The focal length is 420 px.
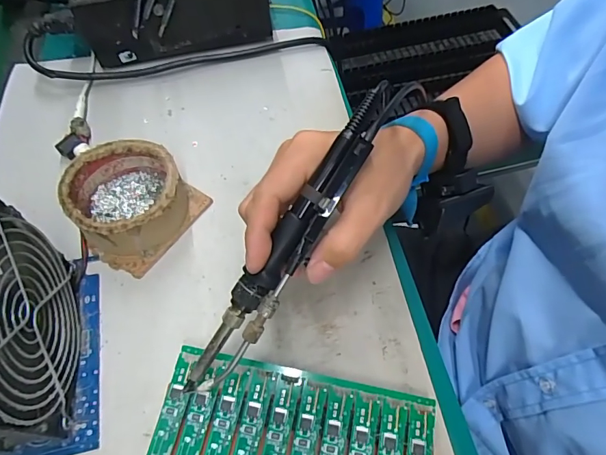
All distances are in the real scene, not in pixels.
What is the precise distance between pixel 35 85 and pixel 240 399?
371 mm

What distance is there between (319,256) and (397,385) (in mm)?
106

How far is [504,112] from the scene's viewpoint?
1.203ft

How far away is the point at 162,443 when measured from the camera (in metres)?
0.25

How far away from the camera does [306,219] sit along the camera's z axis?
251 millimetres

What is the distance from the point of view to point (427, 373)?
28.3 cm

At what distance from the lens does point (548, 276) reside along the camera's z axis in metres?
0.34

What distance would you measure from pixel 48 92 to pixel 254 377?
0.35 metres

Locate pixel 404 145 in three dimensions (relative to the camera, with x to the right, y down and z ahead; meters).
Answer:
(0.069, -0.056, 0.287)

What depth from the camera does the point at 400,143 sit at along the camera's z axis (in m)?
0.29

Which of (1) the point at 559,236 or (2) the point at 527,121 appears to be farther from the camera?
(2) the point at 527,121

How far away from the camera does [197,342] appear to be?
29.8 centimetres

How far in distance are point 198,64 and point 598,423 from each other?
17.65 inches

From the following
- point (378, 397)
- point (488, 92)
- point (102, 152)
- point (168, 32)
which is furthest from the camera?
point (168, 32)

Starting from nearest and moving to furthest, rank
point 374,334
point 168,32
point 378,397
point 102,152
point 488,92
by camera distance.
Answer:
point 378,397, point 374,334, point 102,152, point 488,92, point 168,32

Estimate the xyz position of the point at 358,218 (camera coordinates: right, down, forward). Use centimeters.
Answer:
(3.3, -0.5, 25.1)

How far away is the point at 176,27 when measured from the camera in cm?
40.7

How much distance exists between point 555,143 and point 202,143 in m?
0.29

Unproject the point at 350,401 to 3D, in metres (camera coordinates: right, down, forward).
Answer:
(0.030, 0.108, 0.264)

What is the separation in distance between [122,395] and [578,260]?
330 mm

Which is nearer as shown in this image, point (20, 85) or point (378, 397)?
point (378, 397)

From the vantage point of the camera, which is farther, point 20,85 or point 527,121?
point 20,85

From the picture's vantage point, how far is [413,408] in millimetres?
261
